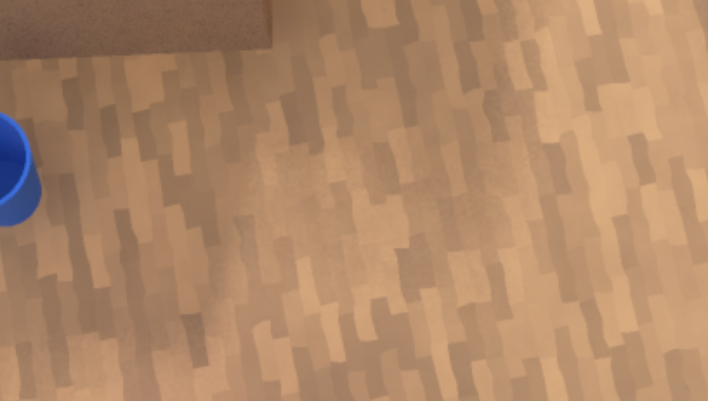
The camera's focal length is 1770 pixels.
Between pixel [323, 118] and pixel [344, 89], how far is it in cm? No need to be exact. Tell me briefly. Close to 3 centimeters.
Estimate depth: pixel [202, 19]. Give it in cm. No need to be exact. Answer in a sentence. The camera is 120 centimeters from pixel [202, 19].
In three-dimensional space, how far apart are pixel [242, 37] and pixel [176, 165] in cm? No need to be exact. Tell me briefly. Best guess: 10 centimeters.
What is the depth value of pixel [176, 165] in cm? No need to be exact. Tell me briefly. Roughly 124 centimeters.
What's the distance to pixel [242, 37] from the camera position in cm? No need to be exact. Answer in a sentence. It's roughly 124 centimeters from the lens.
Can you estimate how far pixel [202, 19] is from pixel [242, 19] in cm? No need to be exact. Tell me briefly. Best guess: 3 centimeters.
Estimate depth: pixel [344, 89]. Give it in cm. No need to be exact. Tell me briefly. 125 centimeters, roughly.
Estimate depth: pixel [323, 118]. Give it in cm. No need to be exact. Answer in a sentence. It's about 124 centimeters away.
